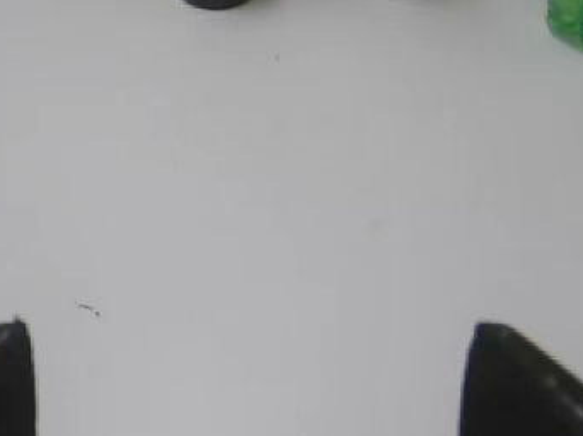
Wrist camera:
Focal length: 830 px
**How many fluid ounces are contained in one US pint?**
One US pint contains 16 US fluid ounces.

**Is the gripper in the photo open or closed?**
The gripper is open.

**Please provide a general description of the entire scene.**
The photo shows a largely bare, pale surface with a few small dark marks on it. Dark gripper fingers appear at the lower left and lower right. Along the upper edge, a rounded black object and a bright green object at the right are only partly in view.

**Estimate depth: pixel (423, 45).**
~0.506 meters

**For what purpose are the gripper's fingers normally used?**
Grasping and holding objects.

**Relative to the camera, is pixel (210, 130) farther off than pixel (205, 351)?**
yep

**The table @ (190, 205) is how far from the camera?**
~0.426 meters

